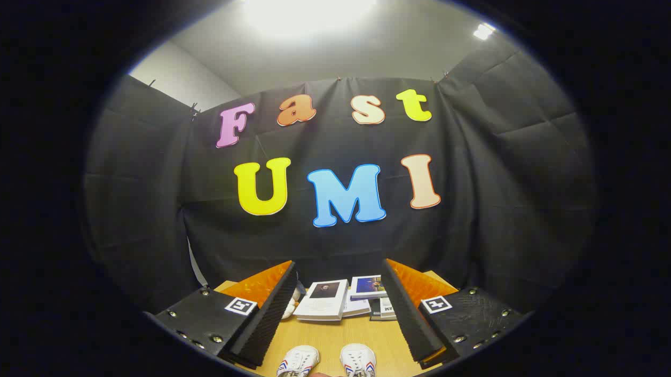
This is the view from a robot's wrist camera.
Please identify which of pixel (323,284) and pixel (423,287) is nearest the camera.
pixel (423,287)
How far is pixel (423,287) from pixel (323,97)?
around 1198 millimeters
Tell me the distance between pixel (462,281) and pixel (323,284).
around 789 millimeters
Let me know the depth of pixel (462,281).
around 658 millimeters
Determine whether pixel (392,89) is positioned farther from the camera than pixel (281,79). Yes or no?
no
